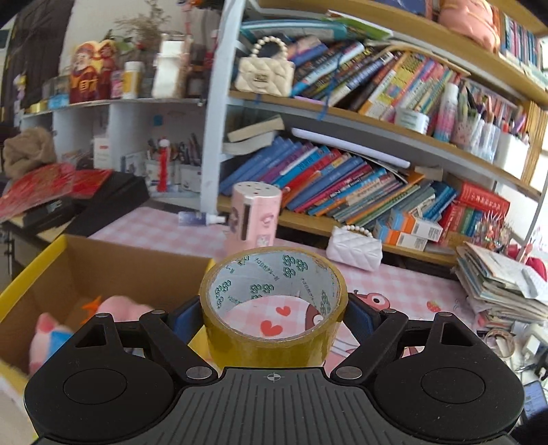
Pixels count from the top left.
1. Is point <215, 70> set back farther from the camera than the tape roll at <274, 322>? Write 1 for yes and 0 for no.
1
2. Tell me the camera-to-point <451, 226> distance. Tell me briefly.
612 mm from the camera.
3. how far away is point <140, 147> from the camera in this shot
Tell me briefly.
Looks like 798 mm.
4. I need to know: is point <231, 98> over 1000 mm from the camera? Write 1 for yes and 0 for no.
0
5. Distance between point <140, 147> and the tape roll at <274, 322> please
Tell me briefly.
Roughly 792 mm.
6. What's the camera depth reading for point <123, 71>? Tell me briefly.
581 mm, roughly.
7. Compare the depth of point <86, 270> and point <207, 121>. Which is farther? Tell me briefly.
Point <207, 121> is more distant.
